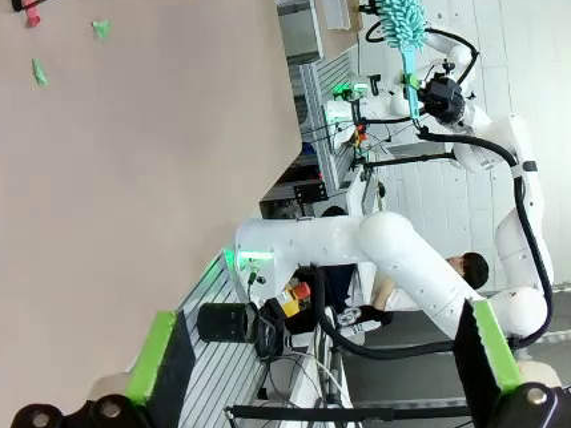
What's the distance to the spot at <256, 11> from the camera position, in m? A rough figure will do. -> It's about 0.92 meters away.
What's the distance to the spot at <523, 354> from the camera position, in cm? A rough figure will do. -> The depth is 311 centimeters.
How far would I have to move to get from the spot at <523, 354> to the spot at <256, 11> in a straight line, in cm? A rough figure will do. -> Approximately 317 centimeters.
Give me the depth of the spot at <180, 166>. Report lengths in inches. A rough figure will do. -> Its depth is about 25 inches.
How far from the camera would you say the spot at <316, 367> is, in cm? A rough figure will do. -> It's 124 centimeters away.
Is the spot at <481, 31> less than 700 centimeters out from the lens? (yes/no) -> Yes
